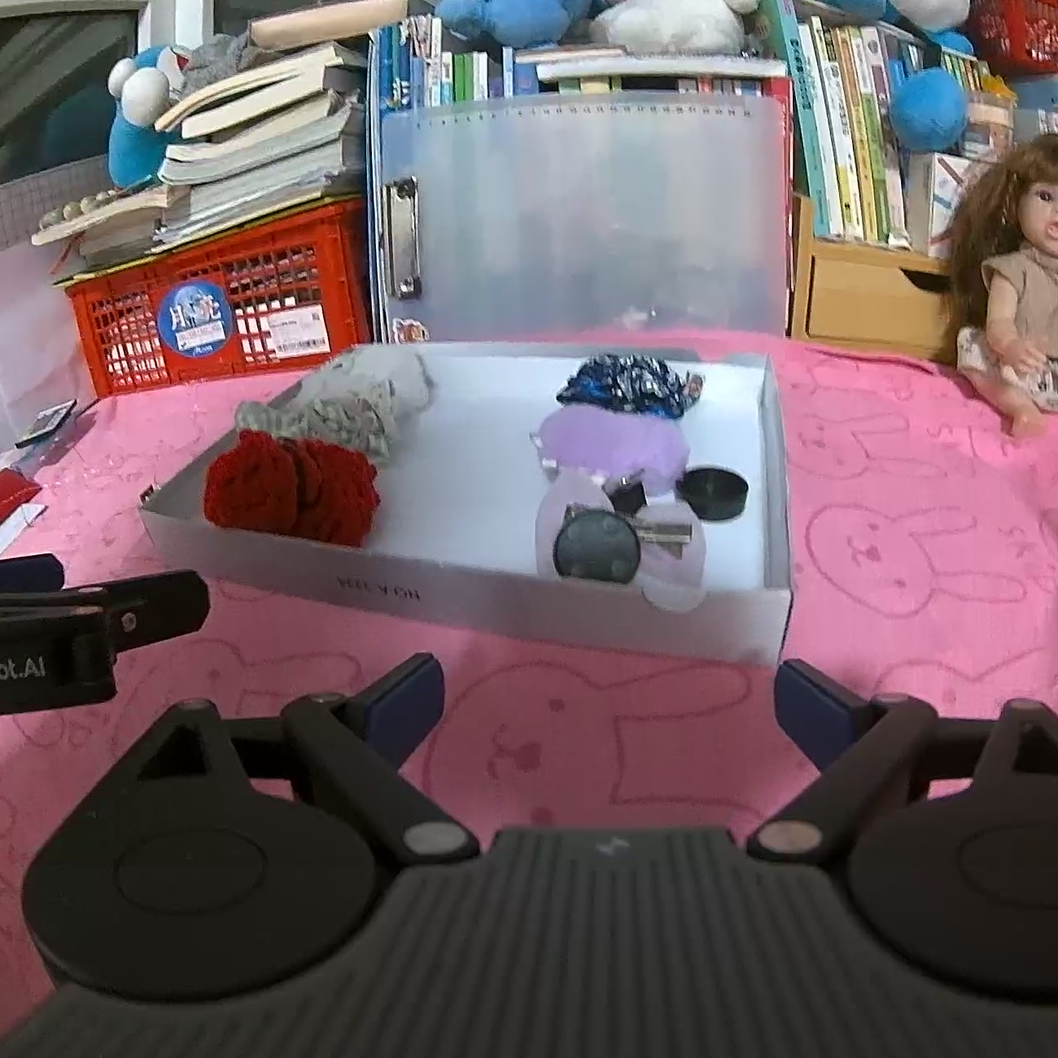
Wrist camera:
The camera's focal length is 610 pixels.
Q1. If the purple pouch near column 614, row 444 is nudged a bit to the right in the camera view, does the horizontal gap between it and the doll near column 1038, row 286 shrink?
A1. yes

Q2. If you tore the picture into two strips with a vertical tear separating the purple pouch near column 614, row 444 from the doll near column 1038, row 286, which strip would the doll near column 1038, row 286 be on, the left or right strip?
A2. right

